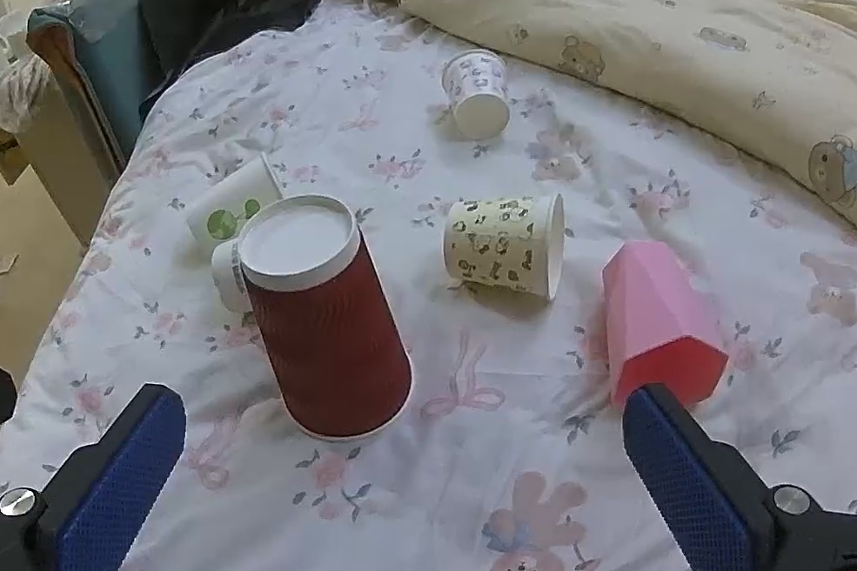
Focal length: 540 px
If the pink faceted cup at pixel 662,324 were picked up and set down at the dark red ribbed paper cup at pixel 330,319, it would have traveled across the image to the left.
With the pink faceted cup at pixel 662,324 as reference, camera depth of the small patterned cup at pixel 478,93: farther.
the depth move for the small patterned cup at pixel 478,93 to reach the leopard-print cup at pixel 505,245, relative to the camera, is closer
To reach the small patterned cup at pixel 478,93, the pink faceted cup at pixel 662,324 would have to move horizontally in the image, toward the left.
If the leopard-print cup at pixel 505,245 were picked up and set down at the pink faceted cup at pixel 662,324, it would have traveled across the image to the right.
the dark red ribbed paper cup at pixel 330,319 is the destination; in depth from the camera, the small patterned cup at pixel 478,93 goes closer
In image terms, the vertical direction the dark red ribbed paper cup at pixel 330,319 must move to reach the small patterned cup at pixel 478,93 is up.
